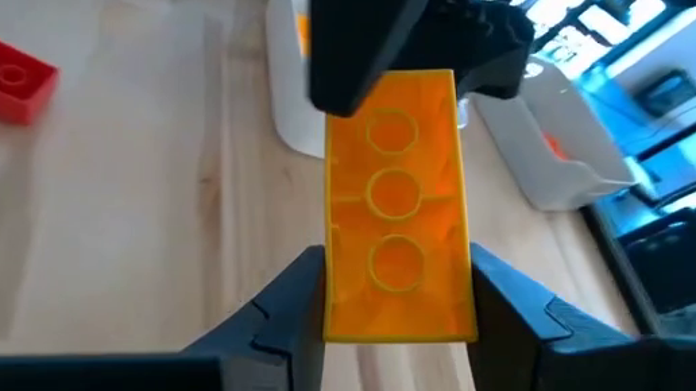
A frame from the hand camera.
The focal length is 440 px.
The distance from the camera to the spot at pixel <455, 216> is 9.6 cm.
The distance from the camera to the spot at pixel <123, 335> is 20.6 cm.
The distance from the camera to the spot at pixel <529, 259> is 45.4 cm.
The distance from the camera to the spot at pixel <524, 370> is 6.7 cm.
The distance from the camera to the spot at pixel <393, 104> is 10.5 cm.
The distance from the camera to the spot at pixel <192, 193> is 26.7 cm.
